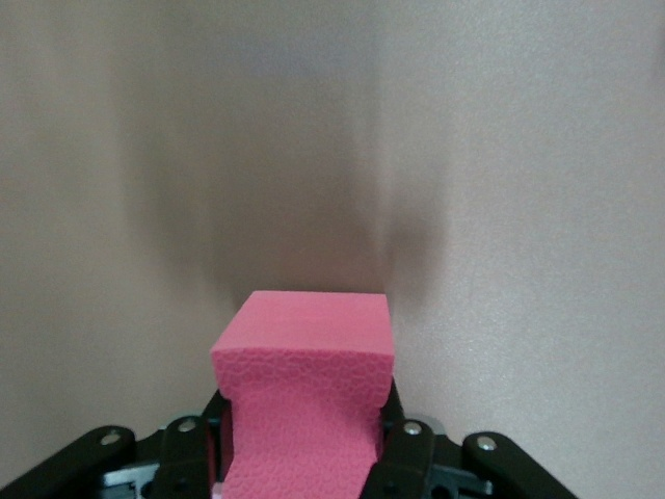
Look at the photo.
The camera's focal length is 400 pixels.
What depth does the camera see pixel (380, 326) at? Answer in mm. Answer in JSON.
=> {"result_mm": 141}
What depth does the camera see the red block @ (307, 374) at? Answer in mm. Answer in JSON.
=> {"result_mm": 124}
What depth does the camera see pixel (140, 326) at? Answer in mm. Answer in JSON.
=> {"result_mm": 204}
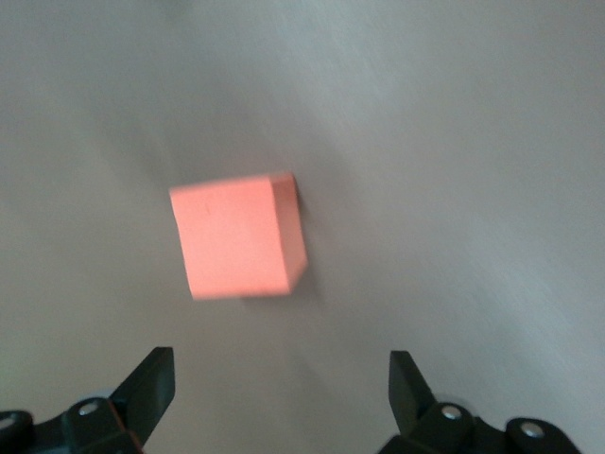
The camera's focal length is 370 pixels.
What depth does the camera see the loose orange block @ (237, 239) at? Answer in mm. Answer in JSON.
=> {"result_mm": 202}
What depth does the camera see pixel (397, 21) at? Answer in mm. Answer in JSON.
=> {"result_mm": 220}
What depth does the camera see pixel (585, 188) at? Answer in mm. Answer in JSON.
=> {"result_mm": 220}
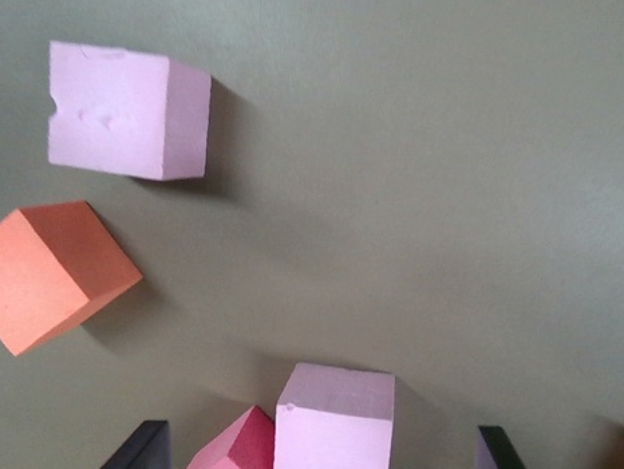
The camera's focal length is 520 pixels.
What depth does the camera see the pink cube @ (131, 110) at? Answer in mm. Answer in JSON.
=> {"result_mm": 268}
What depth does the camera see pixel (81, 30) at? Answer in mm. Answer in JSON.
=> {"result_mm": 330}
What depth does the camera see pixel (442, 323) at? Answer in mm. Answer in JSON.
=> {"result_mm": 314}
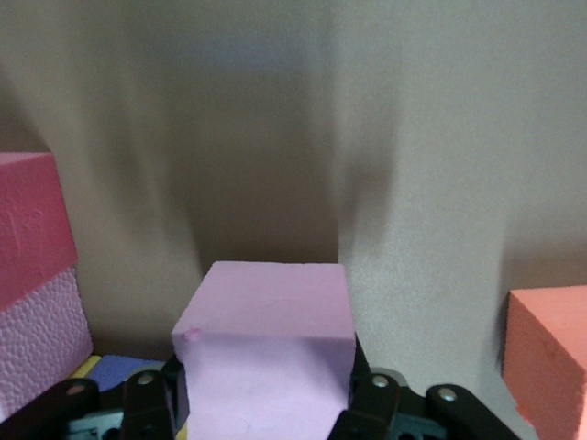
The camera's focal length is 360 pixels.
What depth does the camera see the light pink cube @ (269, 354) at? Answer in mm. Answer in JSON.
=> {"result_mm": 117}
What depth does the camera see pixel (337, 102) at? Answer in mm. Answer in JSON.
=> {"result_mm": 157}
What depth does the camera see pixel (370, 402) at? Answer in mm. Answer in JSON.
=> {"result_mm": 102}
